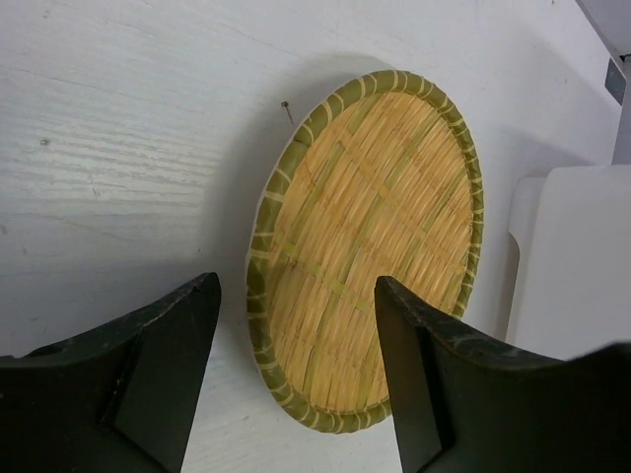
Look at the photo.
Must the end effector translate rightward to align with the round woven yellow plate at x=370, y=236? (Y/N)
Y.

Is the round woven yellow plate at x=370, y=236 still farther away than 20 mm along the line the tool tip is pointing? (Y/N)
Y.

